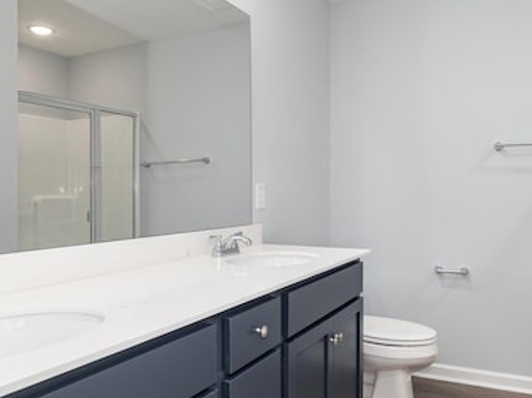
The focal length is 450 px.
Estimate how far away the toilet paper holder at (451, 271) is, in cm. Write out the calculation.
Endpoints: (433, 270), (470, 272)
Real span ≈ 21.4 cm
Span in the image = √((470 - 433)² + (272 - 270)²) = 37 px
Distance = focal length × real span / span in the image = 450 × 21.4 / 37 = 260.3 cm
